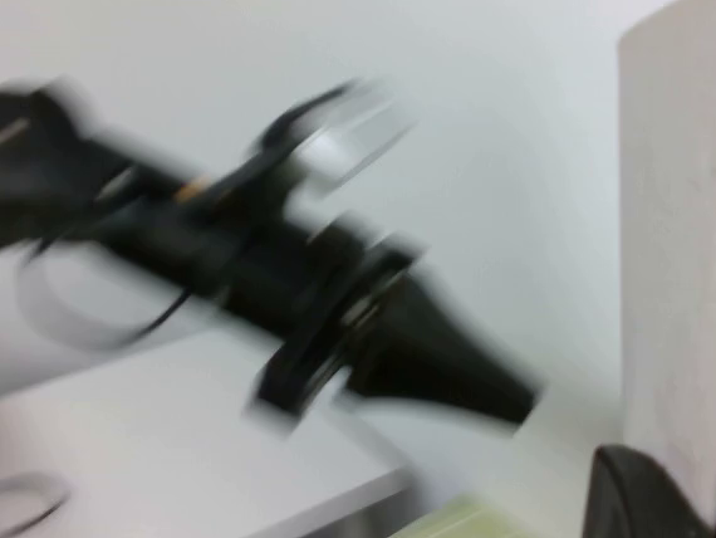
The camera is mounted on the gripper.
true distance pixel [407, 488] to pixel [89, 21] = 0.69 m.
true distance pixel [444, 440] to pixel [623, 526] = 0.84 m.
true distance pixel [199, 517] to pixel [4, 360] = 0.57 m.
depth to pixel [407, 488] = 0.91 m.
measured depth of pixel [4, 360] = 1.25 m.
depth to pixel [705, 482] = 0.10 m.
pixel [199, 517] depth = 0.87 m.
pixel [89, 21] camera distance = 0.95 m.
